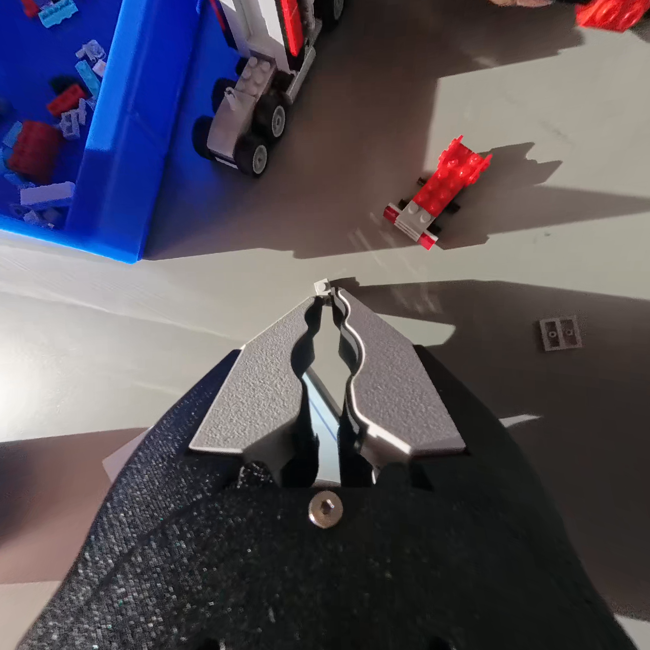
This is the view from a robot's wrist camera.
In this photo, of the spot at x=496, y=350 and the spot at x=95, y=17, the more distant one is the spot at x=95, y=17.
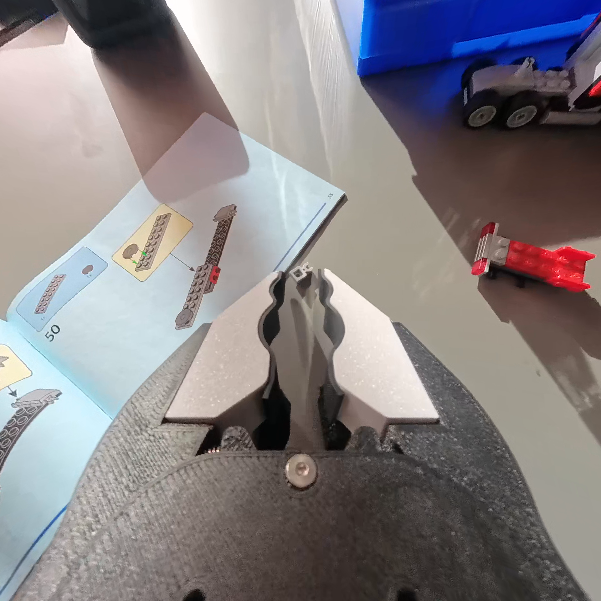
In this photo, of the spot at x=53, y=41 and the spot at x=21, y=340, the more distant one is the spot at x=53, y=41.
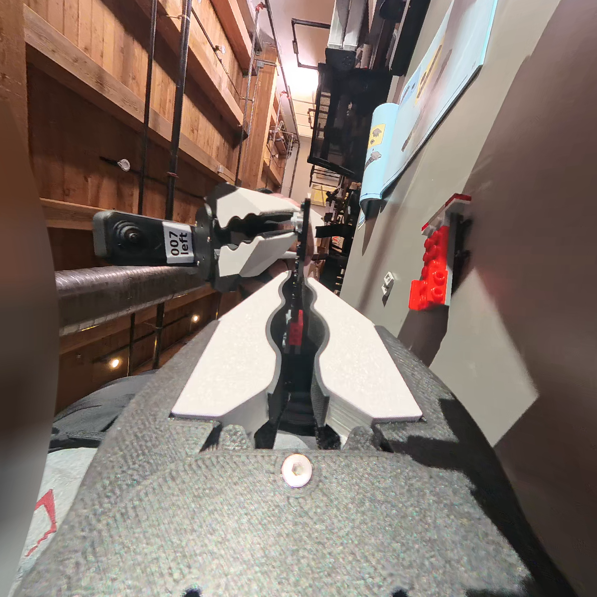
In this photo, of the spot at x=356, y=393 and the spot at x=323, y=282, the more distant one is the spot at x=323, y=282.
